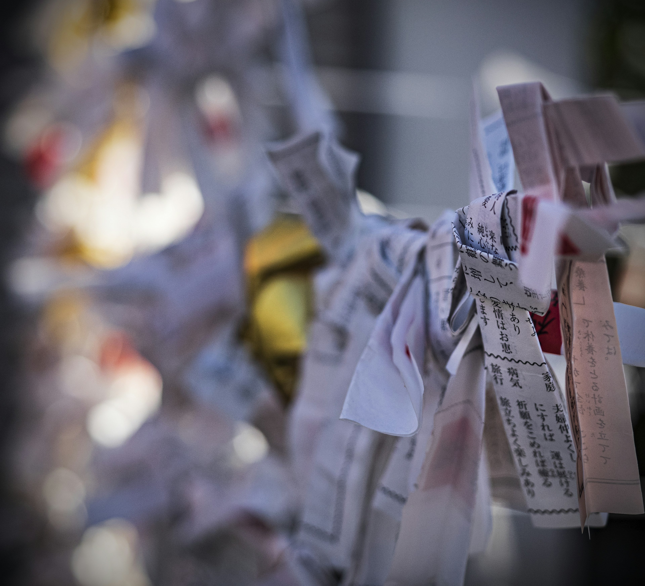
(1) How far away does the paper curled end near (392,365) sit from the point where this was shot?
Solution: ~9.9 inches
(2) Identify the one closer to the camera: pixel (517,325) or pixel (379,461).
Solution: Pixel (517,325)
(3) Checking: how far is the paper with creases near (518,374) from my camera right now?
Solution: ~9.3 inches
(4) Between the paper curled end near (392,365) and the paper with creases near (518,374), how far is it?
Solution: ~1.5 inches
